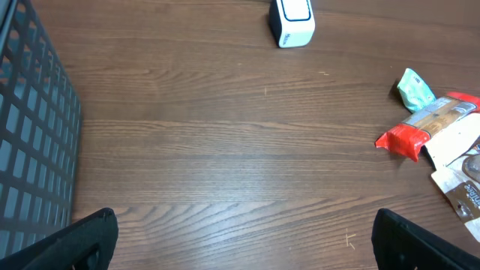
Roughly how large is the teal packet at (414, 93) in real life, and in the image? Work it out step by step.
True size ≈ 9.0 cm
Opposite edges: (403, 76), (424, 106)
Apparent size = √((424 − 403)² + (106 − 76)²) = 37 px
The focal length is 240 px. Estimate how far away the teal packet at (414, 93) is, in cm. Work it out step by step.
Distance from the camera = focal length × true size / apparent size = 240 × 9.0 / 37 = 58.4 cm
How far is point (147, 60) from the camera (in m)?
0.523
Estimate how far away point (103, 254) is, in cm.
8.6
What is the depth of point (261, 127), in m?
0.507
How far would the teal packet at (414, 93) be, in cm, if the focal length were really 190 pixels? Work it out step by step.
Distance from the camera = focal length × true size / apparent size = 190 × 9.0 / 37 = 46.2 cm
